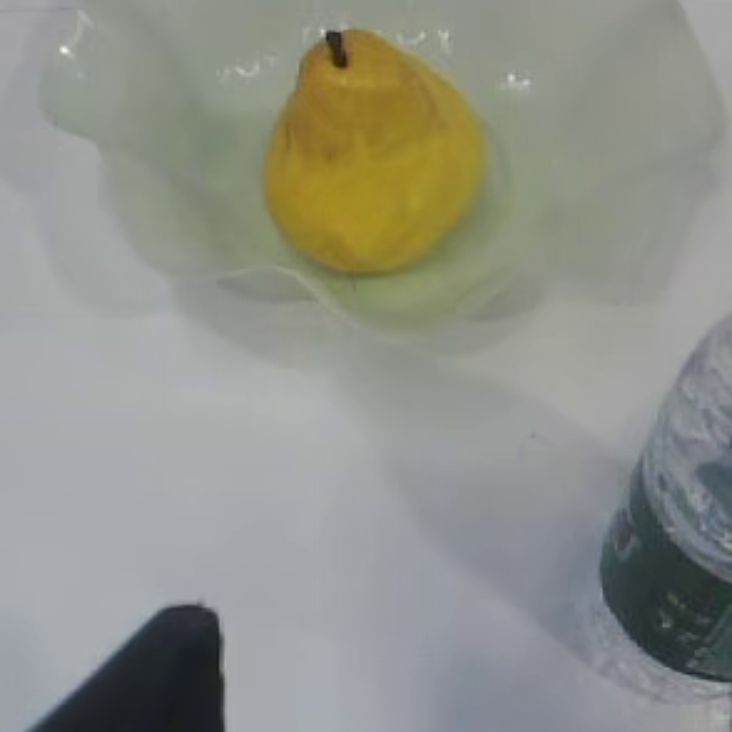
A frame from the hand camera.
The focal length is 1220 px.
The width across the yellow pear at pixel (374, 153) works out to 0.068 metres.
